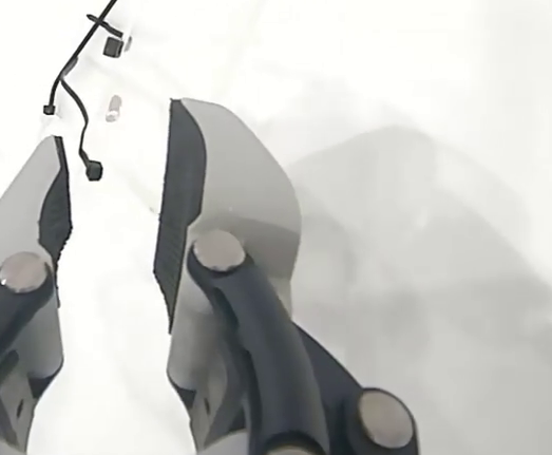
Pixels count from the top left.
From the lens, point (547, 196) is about 4.6 in away.
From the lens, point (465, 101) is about 4.7 in away.
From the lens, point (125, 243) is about 7.8 in away.
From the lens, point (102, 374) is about 8.5 in away.
